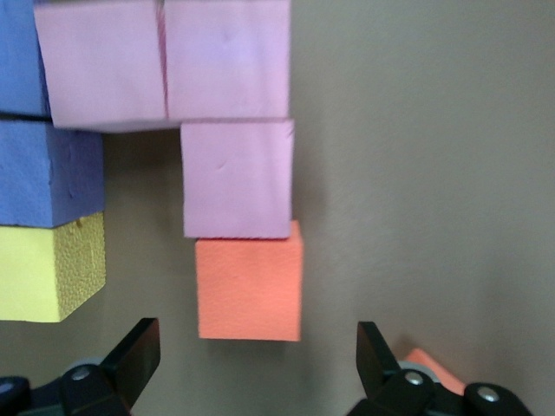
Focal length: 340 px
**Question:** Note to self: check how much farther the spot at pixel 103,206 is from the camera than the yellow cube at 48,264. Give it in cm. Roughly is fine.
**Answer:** 5

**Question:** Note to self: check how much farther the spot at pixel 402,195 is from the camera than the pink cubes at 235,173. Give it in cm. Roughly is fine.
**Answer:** 6

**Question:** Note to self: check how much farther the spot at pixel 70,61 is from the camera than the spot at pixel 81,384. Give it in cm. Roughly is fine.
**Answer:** 7

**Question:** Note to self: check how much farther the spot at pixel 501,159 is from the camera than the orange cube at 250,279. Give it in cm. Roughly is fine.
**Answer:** 4

